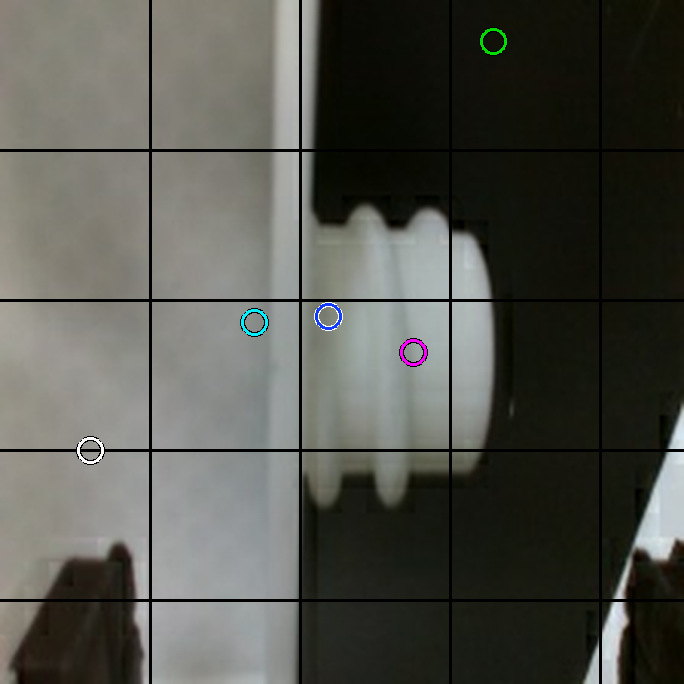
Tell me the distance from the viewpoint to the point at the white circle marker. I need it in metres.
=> 0.099 metres
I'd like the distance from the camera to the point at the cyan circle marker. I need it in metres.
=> 0.098 metres
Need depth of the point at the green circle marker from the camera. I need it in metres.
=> 0.094 metres
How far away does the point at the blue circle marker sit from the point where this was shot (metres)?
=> 0.065 metres
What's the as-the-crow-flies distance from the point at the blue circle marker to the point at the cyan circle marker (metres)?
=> 0.037 metres
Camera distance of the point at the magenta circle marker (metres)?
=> 0.066 metres
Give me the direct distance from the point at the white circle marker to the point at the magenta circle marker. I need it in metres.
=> 0.071 metres
